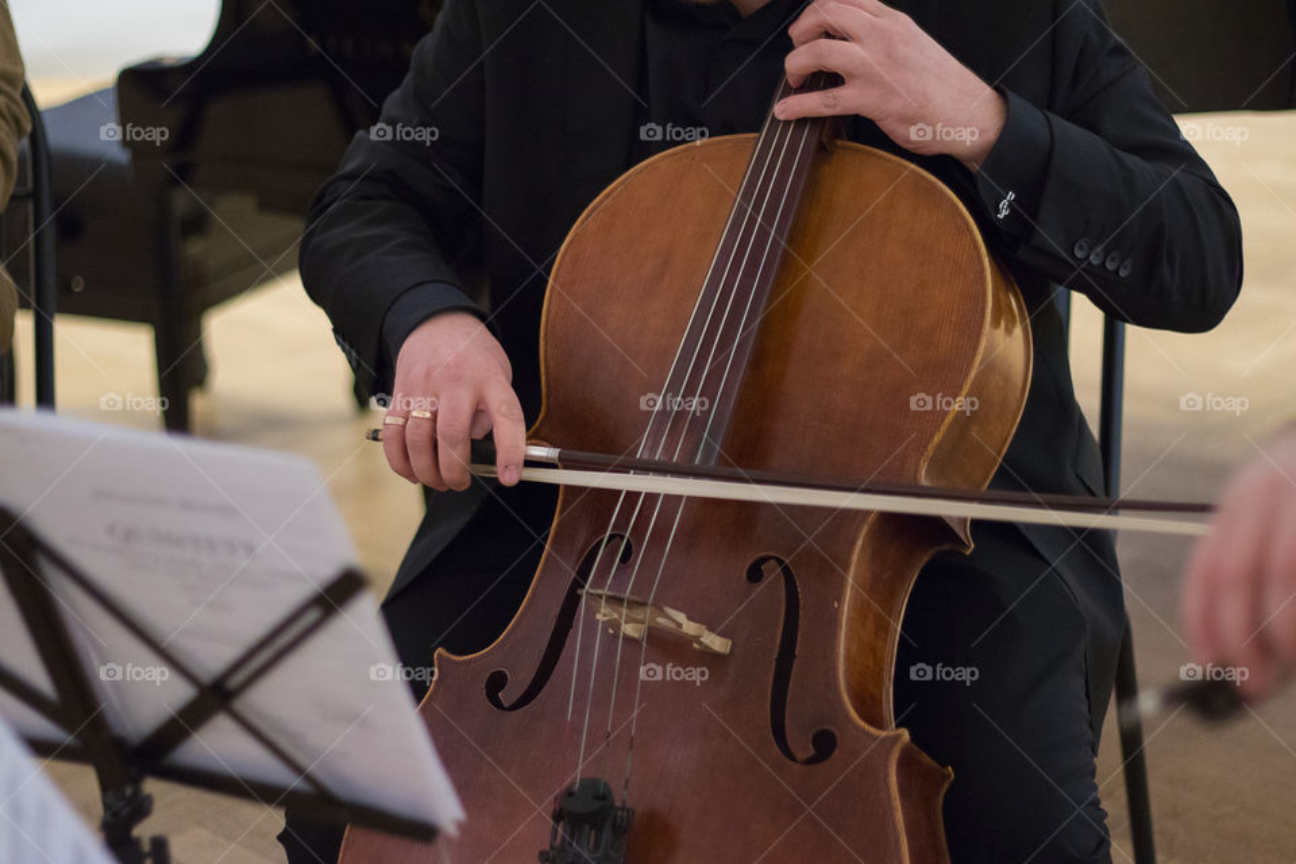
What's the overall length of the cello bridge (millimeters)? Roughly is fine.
96 millimetres

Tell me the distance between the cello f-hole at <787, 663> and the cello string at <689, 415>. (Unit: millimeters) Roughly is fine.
188 millimetres

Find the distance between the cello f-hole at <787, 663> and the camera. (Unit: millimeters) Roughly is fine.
1121 millimetres

